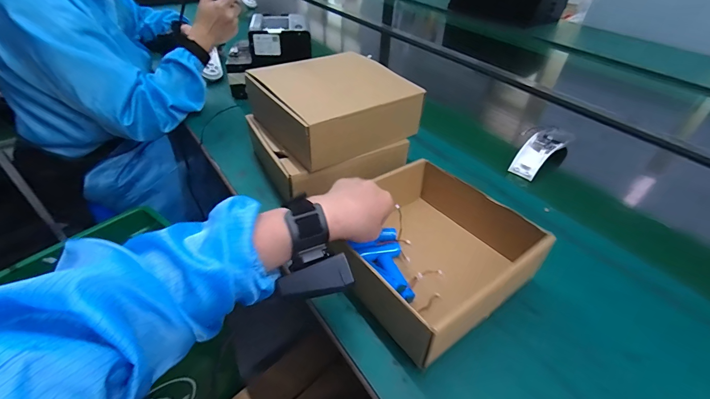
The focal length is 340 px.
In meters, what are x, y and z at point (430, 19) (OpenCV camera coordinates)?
(0.547, -1.313, 2.480)

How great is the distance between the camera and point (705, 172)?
1.405 m

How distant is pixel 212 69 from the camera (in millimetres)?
814

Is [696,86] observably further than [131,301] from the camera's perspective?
Yes

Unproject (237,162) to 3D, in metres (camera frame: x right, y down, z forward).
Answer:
(-0.205, -0.065, 0.596)

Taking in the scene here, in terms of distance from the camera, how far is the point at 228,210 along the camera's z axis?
28.7cm

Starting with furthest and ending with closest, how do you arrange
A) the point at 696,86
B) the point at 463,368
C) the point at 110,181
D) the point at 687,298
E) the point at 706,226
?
the point at 706,226
the point at 696,86
the point at 110,181
the point at 687,298
the point at 463,368

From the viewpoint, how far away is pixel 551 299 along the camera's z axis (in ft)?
1.380

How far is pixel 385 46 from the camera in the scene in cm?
190.7

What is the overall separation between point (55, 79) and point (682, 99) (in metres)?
1.986

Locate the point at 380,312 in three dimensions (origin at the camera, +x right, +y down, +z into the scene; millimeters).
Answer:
(27, 124, 372)

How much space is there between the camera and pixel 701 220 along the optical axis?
144.2 centimetres

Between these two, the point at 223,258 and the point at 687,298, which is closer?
the point at 223,258

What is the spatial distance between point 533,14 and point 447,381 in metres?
1.412

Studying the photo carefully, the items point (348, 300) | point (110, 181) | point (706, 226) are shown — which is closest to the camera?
point (348, 300)

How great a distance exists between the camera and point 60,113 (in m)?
0.699

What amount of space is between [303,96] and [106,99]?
0.365 metres

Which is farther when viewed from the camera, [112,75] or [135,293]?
[112,75]

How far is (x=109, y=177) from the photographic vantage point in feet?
2.627

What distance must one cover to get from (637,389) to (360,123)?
418 mm

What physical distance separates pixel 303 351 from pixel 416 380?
64.1 centimetres

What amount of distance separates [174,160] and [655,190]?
1997 millimetres

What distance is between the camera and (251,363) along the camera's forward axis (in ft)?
3.474
